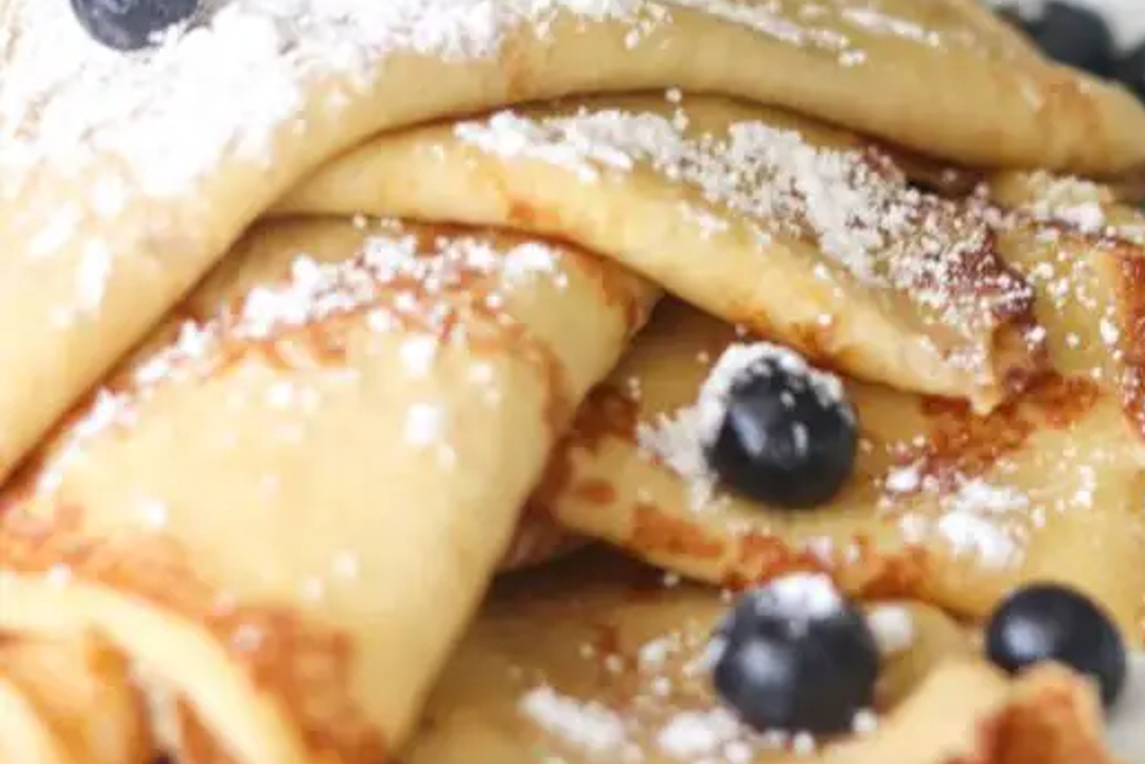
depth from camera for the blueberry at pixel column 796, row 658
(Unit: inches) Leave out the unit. 16.1
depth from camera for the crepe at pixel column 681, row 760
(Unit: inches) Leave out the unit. 16.1
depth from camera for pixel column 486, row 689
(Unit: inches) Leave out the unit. 16.5
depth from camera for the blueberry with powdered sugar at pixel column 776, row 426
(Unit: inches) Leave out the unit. 17.0
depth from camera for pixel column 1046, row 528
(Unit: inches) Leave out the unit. 17.2
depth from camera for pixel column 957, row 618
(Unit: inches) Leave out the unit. 17.1
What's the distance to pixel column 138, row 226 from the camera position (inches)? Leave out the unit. 17.1
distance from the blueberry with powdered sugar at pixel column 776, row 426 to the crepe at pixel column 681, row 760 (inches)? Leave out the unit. 1.4
